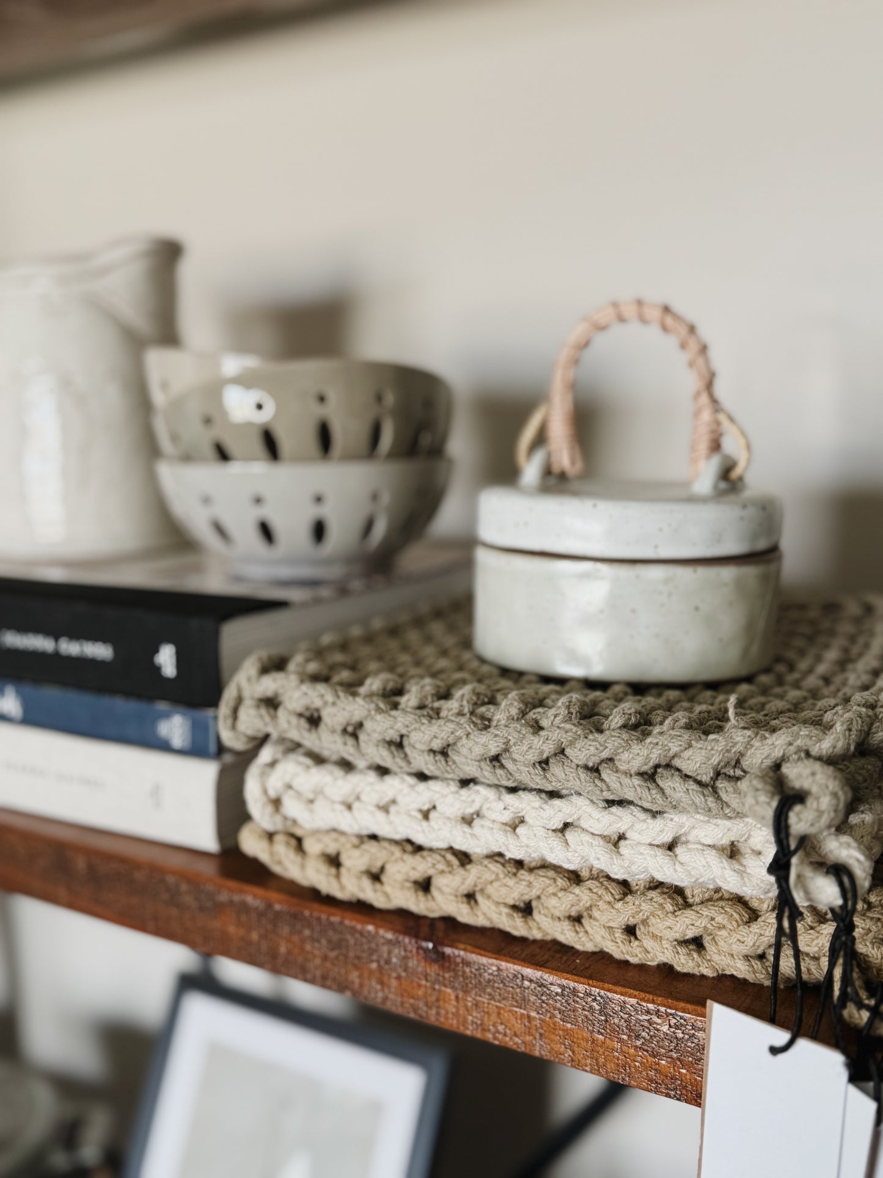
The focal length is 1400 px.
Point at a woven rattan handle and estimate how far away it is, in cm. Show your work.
Position in the image: (565, 408)
Opposite edges: (532, 412), (714, 389)
Apparent span = √((714 - 532)² + (412 - 389)²) = 183 px
Physical span ≈ 7.4 cm
Depth = focal length · physical span / apparent span = 1400 · 7.4 / 183 = 56.6 cm
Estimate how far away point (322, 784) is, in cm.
52.7
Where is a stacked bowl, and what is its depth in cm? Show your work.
Position in the image: (298, 458)
Opposite edges: (157, 435), (446, 482)
Apparent span = √((446 - 157)² + (482 - 435)²) = 293 px
Physical span ≈ 13.4 cm
Depth = focal length · physical span / apparent span = 1400 · 13.4 / 293 = 64.0 cm
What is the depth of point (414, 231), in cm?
82.5
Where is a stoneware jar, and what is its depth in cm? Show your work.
Position in the image: (626, 548)
Opposite edges: (623, 678), (637, 301)
Apparent span = √((637 - 623)² + (678 - 301)²) = 377 px
Physical span ≈ 14.4 cm
Depth = focal length · physical span / apparent span = 1400 · 14.4 / 377 = 53.5 cm
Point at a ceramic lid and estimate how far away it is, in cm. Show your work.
Position in the image: (629, 521)
Opposite edges: (478, 516), (780, 526)
Apparent span = √((780 - 478)² + (526 - 516)²) = 302 px
Physical span ≈ 11.3 cm
Depth = focal length · physical span / apparent span = 1400 · 11.3 / 302 = 52.4 cm
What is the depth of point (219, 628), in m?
0.573
